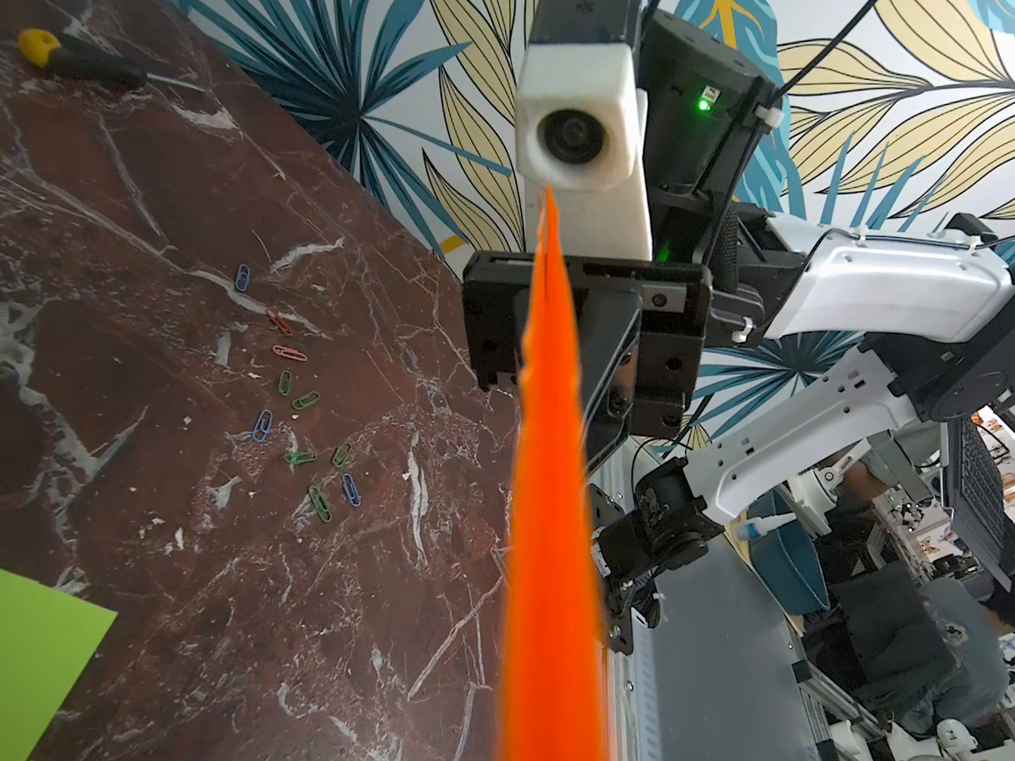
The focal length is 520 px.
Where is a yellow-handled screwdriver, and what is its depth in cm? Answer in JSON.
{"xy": [65, 56], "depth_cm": 39.1}
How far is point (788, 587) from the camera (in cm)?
93.6
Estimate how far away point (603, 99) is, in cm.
14.1
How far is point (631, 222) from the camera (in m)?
0.197
